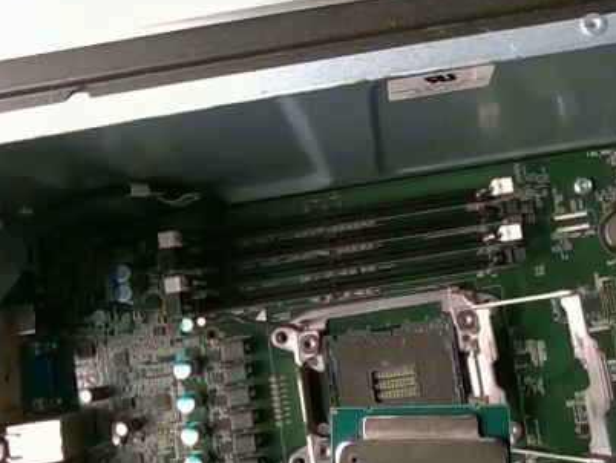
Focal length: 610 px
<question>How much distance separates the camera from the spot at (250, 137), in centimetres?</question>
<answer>20.0 cm</answer>
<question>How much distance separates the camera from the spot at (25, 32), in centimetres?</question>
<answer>34.0 cm</answer>
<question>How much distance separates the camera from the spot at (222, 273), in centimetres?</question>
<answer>28.4 cm</answer>
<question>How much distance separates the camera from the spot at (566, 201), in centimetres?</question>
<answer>26.6 cm</answer>
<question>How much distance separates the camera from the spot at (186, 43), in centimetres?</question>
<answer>13.9 cm</answer>
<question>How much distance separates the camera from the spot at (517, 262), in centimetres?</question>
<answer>26.5 cm</answer>
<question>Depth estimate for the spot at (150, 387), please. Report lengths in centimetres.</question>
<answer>28.4 cm</answer>
